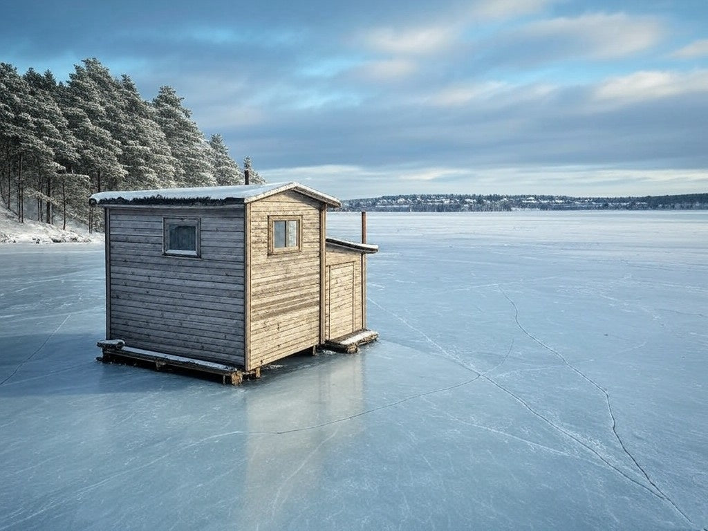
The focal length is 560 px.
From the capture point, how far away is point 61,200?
5269 cm

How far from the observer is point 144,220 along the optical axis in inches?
498

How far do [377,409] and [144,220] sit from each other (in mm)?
6824

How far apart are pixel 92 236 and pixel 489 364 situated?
4933cm

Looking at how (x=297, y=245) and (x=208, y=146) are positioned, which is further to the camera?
(x=208, y=146)

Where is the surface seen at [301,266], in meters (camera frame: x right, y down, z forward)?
(-1.22, 0.02, 13.02)

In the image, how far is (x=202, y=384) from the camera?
37.7 ft

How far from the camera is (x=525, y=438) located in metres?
8.98

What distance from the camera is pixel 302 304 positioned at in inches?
516

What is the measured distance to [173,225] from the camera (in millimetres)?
12305

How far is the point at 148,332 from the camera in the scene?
12.7 meters

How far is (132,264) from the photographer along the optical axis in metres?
12.9

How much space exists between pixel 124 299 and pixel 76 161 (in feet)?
144

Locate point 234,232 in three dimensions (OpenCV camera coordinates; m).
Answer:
(-2.43, -0.67, 11.34)

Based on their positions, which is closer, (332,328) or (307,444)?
(307,444)

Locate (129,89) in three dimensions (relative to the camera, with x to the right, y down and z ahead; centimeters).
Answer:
(-2520, -1976, 6238)

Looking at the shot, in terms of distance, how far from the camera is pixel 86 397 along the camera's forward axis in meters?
10.6

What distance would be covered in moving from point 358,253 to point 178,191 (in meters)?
5.19

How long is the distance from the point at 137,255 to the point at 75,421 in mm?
4580

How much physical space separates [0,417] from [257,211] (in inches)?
228

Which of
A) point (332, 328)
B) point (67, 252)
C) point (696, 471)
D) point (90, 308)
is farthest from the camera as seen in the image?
point (67, 252)

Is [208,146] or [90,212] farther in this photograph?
[208,146]

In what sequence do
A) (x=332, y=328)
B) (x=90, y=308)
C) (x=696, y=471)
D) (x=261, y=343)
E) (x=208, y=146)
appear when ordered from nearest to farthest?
(x=696, y=471) → (x=261, y=343) → (x=332, y=328) → (x=90, y=308) → (x=208, y=146)
